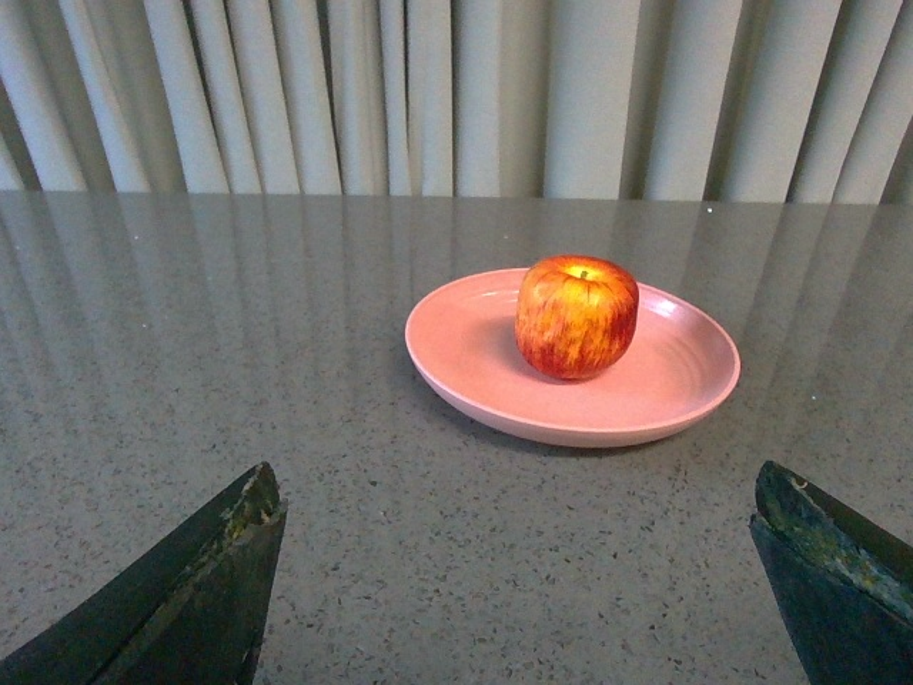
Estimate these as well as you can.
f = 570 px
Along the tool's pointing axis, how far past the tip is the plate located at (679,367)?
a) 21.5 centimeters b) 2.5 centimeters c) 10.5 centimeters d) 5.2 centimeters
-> a)
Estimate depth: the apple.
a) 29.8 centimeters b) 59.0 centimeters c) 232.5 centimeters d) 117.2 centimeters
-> a)
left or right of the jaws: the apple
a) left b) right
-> b)
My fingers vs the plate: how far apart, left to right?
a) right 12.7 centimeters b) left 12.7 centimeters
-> a)
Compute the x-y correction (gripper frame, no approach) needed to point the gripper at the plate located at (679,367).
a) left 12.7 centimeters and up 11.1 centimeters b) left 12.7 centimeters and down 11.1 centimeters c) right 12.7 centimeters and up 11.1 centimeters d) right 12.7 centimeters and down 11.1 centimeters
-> d)
